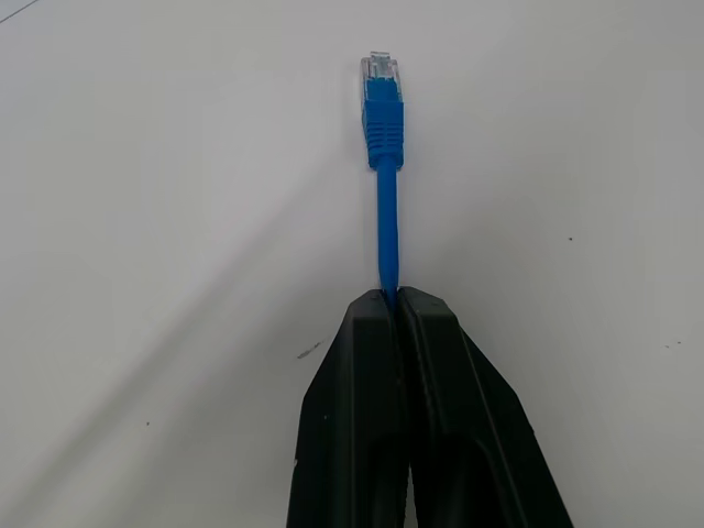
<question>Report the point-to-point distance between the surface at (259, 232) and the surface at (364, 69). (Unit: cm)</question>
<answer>6.2 cm</answer>
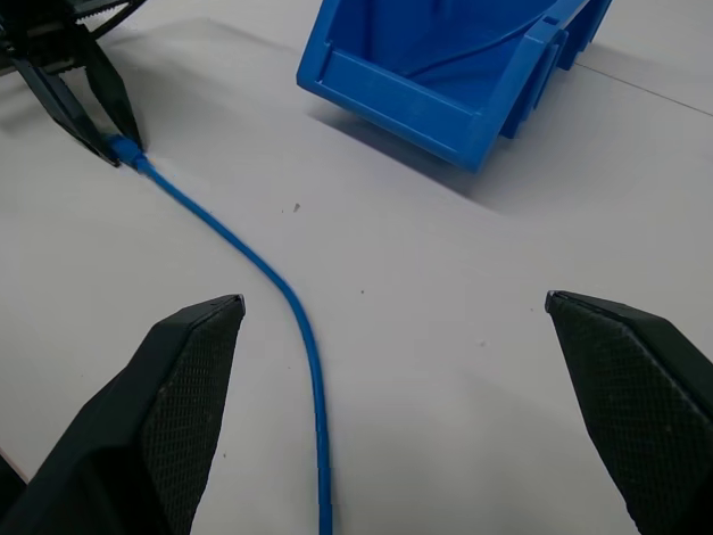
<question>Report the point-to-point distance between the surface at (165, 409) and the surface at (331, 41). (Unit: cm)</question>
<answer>23.0 cm</answer>
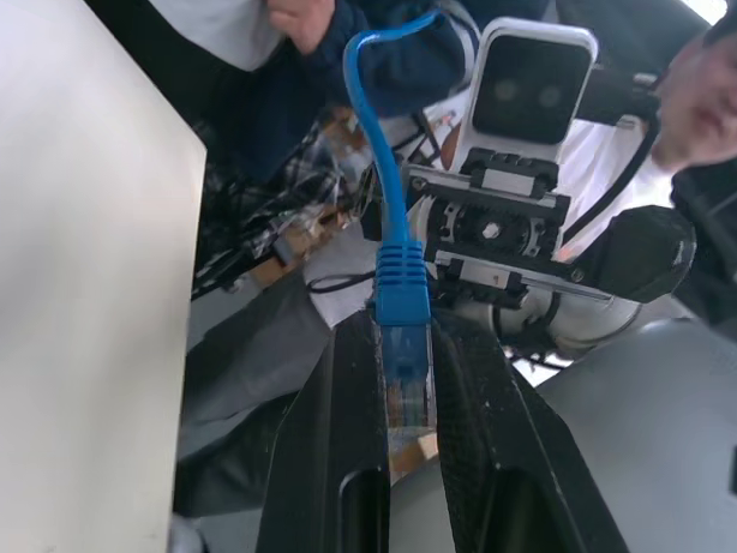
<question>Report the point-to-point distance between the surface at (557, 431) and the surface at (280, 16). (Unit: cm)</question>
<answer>59.9 cm</answer>
